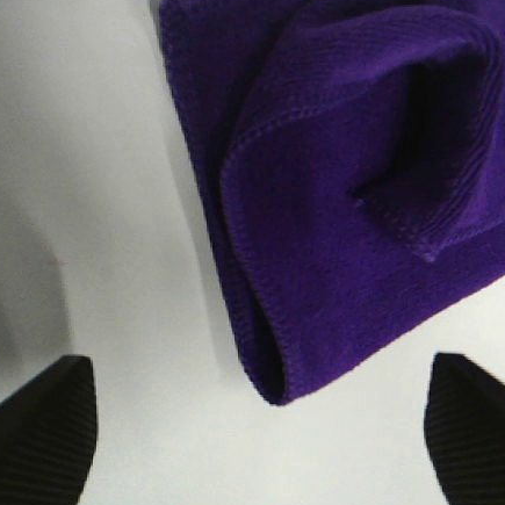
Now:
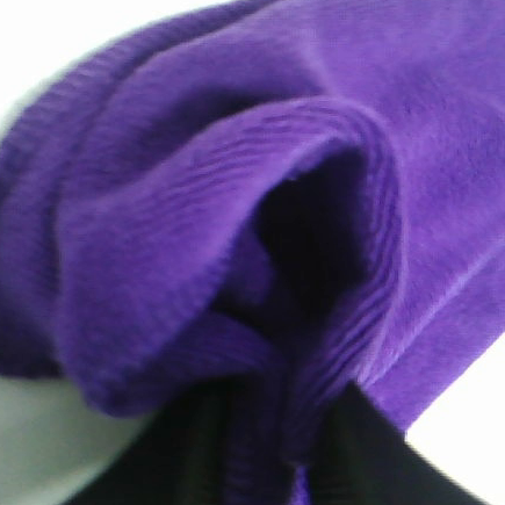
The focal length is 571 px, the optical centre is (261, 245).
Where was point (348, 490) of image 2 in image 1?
on the gripper
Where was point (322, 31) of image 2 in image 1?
out of view
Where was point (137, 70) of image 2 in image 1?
out of view
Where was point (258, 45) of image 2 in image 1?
out of view
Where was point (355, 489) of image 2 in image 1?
on the gripper
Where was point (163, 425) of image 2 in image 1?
on the gripper
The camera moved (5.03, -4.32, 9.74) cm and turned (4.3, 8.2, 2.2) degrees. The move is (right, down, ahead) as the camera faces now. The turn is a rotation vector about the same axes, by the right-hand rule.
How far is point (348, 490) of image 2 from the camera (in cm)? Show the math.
Same point in image 1: it moves with the camera, so can't triangulate
Depth by eye ≈ 8.1 cm
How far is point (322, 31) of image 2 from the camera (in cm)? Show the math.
Same point in image 1: out of view, so can't triangulate
Depth by eye ≈ 13.1 cm
